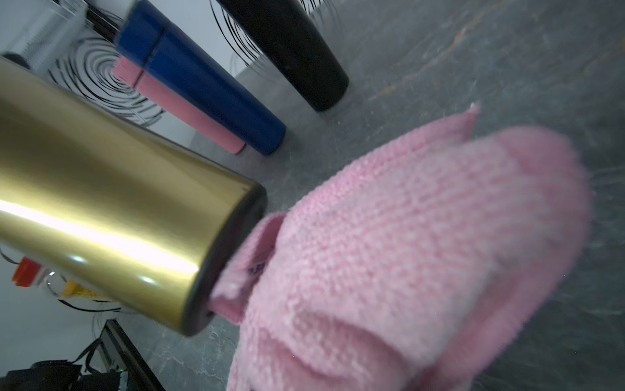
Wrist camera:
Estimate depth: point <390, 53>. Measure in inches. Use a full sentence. From the viewpoint of this photo, point <390, 53> is 11.0 in away.
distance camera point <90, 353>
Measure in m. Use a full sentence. In camera coordinates, point <90, 353> has a depth of 0.545 m.
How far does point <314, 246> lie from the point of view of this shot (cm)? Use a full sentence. From the viewpoint of this photo, point <314, 246> is 5.3 cm away.
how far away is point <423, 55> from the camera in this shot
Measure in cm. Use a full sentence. Relative to the camera, point <423, 55> sits at a depth of 24.3 cm.
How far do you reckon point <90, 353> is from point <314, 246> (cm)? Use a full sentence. Point <90, 353> and point <314, 246> are 81.4 cm apart.
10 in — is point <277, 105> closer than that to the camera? No
